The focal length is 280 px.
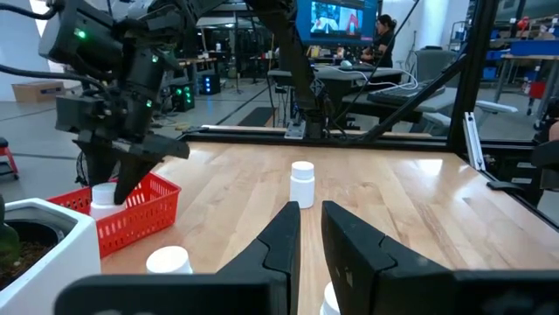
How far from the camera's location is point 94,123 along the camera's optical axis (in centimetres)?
32.7

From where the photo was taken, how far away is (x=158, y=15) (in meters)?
0.362

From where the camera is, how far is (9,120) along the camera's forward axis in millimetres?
3885

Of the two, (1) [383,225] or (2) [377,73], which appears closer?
(1) [383,225]

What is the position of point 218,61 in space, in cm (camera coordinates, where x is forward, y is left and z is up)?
(452.5, 101.2, 158.3)

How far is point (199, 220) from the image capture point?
0.443 metres

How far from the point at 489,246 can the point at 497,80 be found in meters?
4.899

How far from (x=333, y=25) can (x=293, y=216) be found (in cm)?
156.8

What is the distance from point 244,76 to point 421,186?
4413 millimetres

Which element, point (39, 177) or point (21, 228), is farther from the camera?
point (39, 177)

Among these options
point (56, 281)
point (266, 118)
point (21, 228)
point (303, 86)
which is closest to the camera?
point (56, 281)

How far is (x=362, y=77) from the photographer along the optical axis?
103.3 cm

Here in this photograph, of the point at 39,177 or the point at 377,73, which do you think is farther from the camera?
the point at 39,177

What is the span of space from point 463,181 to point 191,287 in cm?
65.9

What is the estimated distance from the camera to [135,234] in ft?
1.267

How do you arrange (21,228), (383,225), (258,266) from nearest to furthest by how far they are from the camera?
(258,266) < (21,228) < (383,225)

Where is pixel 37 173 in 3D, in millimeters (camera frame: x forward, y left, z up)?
(2426, 2124, -114)

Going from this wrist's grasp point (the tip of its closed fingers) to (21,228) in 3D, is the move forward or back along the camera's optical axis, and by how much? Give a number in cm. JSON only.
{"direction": "forward", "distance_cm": 11.5}

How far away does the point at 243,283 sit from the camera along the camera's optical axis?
3.5cm

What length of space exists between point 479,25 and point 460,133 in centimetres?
24.7

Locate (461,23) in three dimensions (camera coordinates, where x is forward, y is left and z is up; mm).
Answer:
(3690, -2372, 1810)

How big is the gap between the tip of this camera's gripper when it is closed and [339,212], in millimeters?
18

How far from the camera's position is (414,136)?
2.645 feet

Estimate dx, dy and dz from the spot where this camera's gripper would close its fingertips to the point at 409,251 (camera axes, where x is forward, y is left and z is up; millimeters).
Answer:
(-43, -20, -2)

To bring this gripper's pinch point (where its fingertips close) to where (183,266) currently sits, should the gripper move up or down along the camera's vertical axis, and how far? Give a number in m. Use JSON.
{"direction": "down", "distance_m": 0.078}

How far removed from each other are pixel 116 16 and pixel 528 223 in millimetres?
665

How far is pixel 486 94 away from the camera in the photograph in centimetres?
402.8
